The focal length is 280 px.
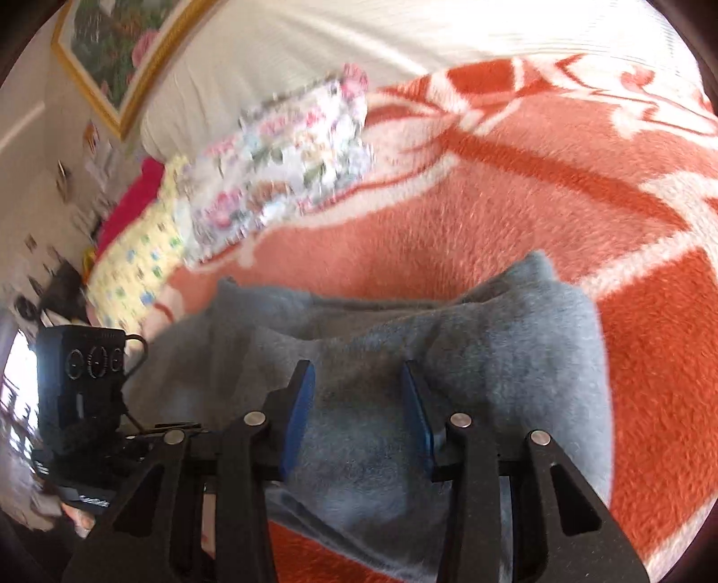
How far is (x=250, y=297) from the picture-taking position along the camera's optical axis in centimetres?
25.6

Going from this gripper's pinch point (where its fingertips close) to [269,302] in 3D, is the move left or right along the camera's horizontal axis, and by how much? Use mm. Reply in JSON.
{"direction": "left", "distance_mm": 84}

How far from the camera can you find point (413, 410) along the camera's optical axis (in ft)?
0.30

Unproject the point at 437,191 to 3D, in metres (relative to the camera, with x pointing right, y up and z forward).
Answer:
(0.085, 0.110, 0.268)

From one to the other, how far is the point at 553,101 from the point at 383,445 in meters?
0.45

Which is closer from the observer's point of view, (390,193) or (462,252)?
(462,252)

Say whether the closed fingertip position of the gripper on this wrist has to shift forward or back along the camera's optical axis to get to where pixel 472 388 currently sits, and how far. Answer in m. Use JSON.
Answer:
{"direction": "back", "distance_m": 0.036}

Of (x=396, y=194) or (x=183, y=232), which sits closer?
(x=396, y=194)

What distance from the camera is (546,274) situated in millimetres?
117

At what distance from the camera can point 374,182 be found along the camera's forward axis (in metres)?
0.34

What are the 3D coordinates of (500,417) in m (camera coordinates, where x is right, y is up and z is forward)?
(0.053, -0.044, 0.084)

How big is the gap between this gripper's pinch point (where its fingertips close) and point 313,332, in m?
0.10

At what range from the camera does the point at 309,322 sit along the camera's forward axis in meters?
0.24

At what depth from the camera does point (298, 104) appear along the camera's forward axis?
1.283ft

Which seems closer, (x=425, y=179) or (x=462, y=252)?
(x=462, y=252)

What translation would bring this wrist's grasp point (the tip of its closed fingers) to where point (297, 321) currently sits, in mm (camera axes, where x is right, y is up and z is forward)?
(-53, 14, 113)

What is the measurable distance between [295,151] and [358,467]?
0.41 meters

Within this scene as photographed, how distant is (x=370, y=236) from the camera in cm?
28.6

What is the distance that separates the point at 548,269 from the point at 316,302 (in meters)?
0.19

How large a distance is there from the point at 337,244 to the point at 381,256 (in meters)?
0.06

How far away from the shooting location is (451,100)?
0.36 m

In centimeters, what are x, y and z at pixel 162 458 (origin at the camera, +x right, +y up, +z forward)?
(-5.5, -4.6, 5.4)

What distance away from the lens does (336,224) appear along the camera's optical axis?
32.4 cm

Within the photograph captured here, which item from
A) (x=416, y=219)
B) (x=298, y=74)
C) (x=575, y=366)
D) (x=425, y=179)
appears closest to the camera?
(x=575, y=366)

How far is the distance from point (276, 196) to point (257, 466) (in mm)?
418

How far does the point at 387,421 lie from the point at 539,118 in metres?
0.36

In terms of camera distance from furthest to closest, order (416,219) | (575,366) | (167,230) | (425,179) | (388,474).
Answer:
(167,230), (425,179), (416,219), (388,474), (575,366)
